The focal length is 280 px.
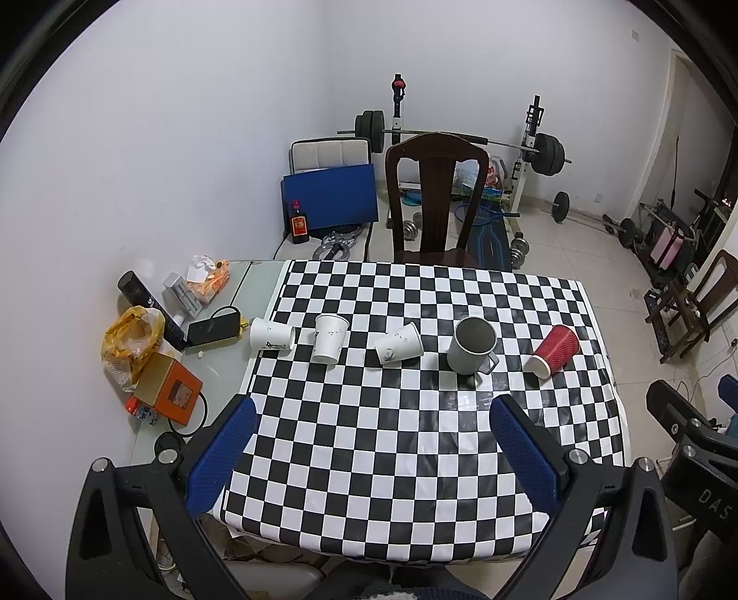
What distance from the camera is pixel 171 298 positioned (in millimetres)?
598

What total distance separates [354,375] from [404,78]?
2.020 m

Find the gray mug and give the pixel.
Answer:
(471, 345)

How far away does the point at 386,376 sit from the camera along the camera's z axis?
0.545 metres

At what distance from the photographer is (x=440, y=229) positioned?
3.685 feet

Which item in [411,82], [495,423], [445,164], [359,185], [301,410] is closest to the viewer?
[495,423]

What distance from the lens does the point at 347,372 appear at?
0.554 m

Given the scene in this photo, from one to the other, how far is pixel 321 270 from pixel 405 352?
0.336 metres

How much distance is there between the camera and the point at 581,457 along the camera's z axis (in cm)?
6.3

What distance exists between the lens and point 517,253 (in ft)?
5.362

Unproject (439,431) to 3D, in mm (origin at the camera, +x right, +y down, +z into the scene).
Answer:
(122, 216, 472)

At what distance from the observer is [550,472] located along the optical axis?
63 mm

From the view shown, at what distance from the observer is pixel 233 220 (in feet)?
2.771

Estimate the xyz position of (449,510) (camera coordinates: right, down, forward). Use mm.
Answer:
(131, 334, 382)

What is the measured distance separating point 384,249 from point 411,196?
0.769m

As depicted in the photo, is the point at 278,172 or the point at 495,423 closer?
the point at 495,423

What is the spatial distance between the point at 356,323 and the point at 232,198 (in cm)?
62.2

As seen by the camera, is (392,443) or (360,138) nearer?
(392,443)
